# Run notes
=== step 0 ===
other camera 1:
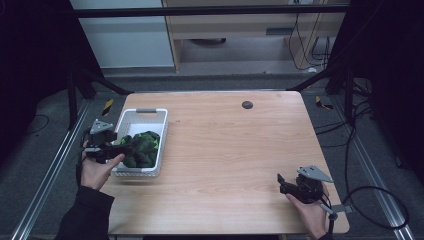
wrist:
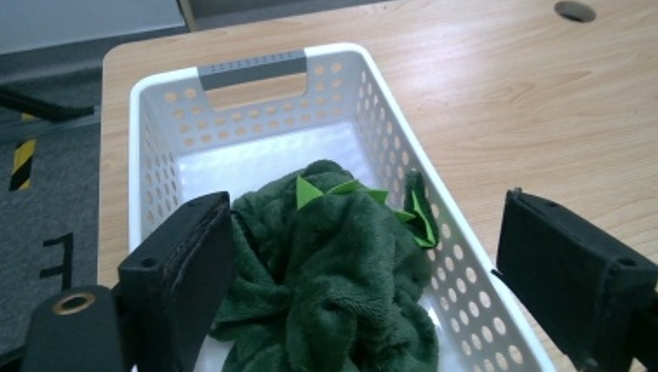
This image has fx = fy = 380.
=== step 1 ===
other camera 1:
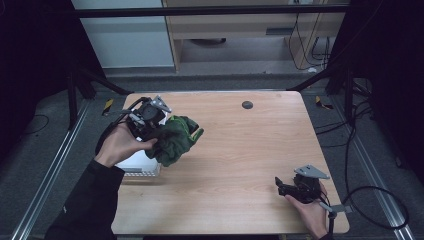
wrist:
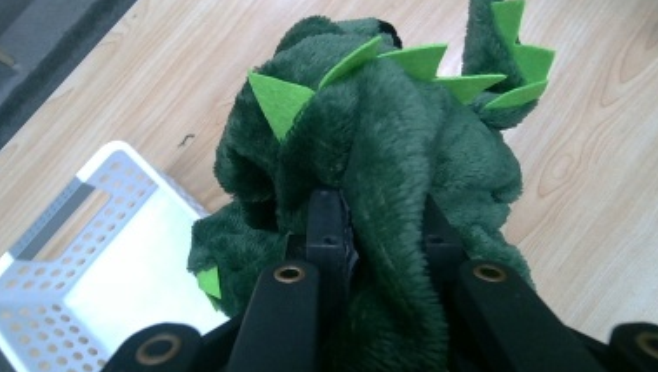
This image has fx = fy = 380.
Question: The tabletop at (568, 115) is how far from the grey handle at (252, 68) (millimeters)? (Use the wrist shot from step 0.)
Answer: Roughly 297 mm

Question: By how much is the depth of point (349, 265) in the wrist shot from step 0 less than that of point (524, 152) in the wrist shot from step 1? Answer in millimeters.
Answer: 160 mm

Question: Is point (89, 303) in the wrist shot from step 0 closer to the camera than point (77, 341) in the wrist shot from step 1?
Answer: Yes

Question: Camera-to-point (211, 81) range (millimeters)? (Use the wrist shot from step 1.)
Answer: Roughly 392 mm

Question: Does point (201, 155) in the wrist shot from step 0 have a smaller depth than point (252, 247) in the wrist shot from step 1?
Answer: No

